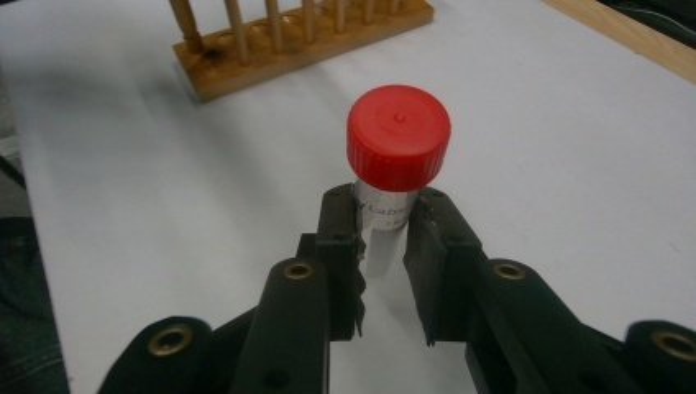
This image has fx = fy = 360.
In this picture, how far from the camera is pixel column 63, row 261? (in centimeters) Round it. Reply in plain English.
In camera coordinates, pixel column 63, row 261 has a depth of 21 cm.
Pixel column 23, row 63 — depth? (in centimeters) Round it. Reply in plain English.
The z-distance from the camera to pixel column 23, row 63 is 31 cm.
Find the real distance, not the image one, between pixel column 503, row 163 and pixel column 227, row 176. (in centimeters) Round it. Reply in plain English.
Straight-line distance, pixel column 503, row 163 to pixel column 227, row 176: 20 cm.
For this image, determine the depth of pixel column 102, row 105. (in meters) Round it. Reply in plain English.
The estimated depth of pixel column 102, row 105 from the camera is 0.28 m.
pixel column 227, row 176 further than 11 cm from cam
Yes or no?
Yes
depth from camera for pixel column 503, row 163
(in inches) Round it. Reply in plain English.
From the viewpoint of this photo, pixel column 503, row 163 is 10 in away.
